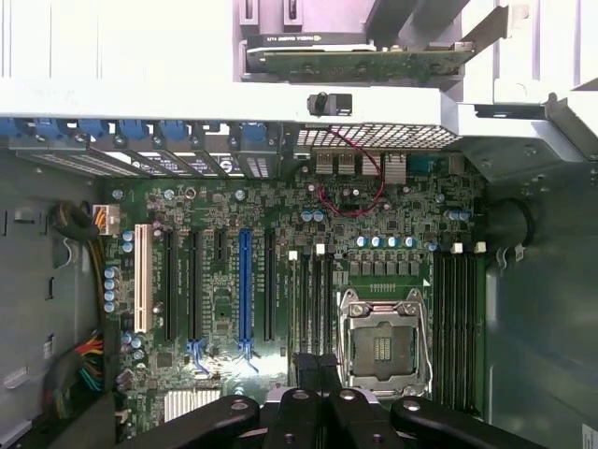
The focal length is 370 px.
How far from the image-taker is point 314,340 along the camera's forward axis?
0.312m

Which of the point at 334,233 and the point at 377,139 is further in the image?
the point at 334,233

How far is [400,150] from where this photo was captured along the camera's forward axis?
0.928 ft

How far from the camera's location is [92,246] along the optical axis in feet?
0.953

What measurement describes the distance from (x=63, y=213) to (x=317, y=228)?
0.614ft

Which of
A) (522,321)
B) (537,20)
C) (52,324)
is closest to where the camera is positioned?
(52,324)

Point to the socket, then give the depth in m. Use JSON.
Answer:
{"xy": [383, 345], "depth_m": 0.314}

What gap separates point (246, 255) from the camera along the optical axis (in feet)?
0.995

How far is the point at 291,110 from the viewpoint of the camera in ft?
0.529

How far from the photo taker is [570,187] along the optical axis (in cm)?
22.6

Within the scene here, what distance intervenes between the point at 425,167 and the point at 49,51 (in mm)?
337

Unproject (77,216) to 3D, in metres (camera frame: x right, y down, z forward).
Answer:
(-0.155, -0.009, 0.256)

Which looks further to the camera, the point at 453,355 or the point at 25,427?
the point at 453,355

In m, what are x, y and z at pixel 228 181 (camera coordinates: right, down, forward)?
(-0.059, -0.040, 0.311)

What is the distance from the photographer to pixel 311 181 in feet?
1.028

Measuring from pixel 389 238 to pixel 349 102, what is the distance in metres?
0.172

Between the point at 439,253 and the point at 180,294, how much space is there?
0.732 ft

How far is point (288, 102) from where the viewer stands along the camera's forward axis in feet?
0.528
